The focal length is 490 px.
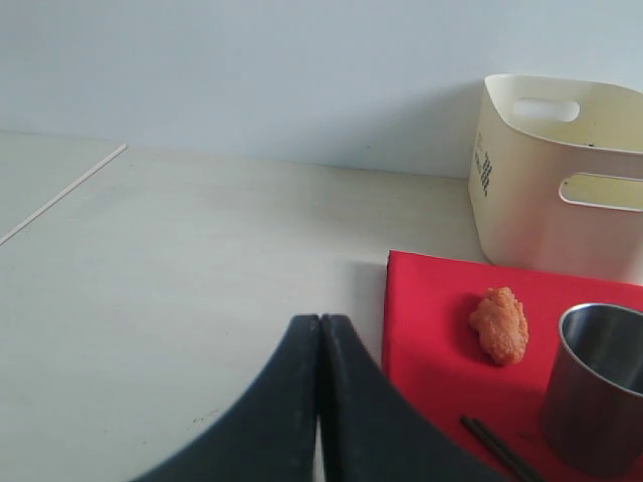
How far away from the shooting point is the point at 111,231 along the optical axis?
1.731 ft

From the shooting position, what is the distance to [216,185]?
63.8 centimetres

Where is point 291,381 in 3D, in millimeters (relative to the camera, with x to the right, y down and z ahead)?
(-5, 28, 85)

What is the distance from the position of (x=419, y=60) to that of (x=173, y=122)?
13.77 inches

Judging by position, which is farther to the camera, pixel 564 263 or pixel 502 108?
pixel 502 108

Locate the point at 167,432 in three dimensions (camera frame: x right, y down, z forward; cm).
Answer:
(-9.9, 13.9, 32.4)

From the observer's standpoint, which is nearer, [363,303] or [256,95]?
[363,303]

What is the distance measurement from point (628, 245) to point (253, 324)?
34.6 centimetres

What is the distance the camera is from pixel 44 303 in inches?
16.77

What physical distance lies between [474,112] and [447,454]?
0.63 m

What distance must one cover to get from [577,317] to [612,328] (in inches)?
0.97

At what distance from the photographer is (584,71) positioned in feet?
1.99

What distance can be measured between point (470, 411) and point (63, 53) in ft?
2.21

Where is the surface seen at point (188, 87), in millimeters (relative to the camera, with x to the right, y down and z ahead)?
(-180, -179, 680)

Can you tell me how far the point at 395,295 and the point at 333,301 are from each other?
56 millimetres

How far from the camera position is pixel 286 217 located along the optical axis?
57.7 centimetres

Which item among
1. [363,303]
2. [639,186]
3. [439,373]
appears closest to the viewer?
[439,373]

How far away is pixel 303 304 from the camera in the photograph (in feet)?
1.45

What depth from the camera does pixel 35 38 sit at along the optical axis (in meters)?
0.68

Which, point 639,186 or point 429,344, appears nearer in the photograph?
point 429,344

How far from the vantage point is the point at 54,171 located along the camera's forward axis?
64.9 cm

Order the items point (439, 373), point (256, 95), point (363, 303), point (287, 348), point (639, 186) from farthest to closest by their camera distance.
point (256, 95), point (639, 186), point (363, 303), point (439, 373), point (287, 348)

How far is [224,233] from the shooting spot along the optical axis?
1.767 feet
